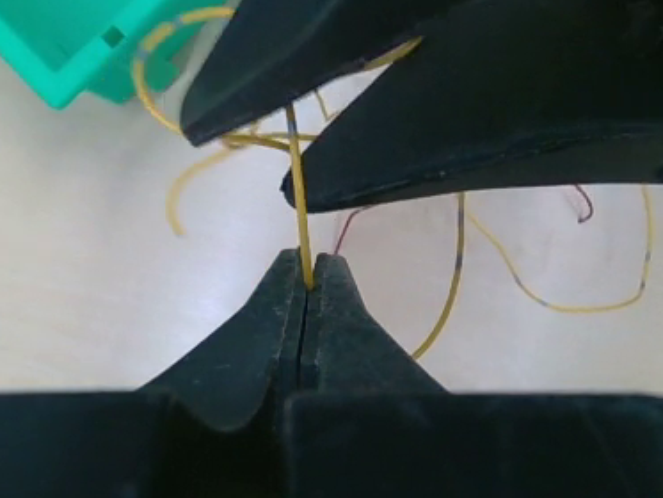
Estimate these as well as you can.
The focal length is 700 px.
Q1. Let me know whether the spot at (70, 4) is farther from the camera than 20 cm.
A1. yes

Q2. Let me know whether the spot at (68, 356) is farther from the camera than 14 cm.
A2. yes

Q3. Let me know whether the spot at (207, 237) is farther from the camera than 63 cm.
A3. no

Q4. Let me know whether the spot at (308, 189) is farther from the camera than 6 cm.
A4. yes

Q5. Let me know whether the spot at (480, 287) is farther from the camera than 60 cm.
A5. no

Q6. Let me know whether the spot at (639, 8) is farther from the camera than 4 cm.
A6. yes

